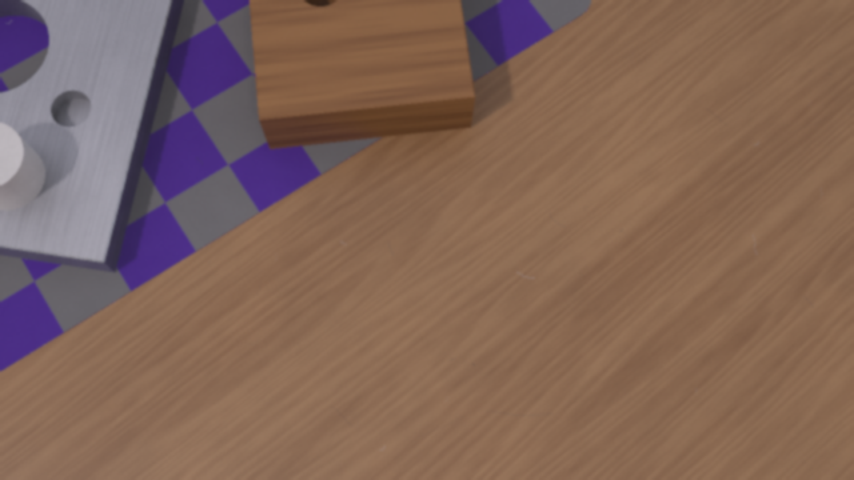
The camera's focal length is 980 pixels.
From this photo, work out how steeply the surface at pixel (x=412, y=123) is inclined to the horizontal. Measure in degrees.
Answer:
Approximately 90 degrees
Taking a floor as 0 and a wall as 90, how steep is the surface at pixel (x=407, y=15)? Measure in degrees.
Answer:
Approximately 0 degrees
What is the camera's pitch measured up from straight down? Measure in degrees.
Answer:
Approximately 17 degrees
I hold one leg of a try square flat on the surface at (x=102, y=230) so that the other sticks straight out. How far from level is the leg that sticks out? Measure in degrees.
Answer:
Approximately 89 degrees
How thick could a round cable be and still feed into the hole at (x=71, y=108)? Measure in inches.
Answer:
Approximately 0.5 in
